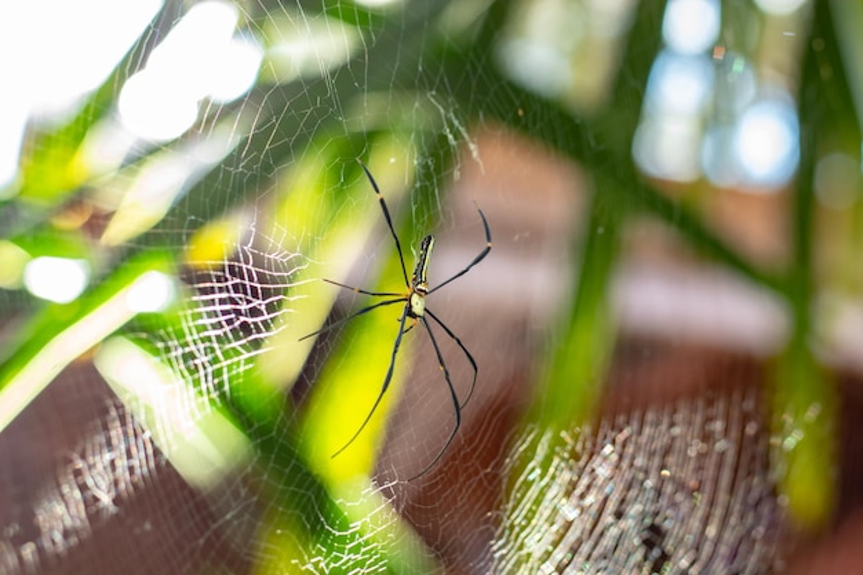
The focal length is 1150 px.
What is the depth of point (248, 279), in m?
0.448
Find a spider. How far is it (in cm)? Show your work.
Position in the image: (414, 317)
Opposite edges: (359, 160), (422, 475)
Size in pixels = √((422 − 359)² + (475 − 160)²) = 321 px
Physical size ≈ 14.0 cm
Distance = focal length × physical size ÷ size in pixels = 1150 × 14.0 ÷ 321 = 50.2 cm
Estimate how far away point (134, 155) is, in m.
0.459
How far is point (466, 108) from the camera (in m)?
0.598
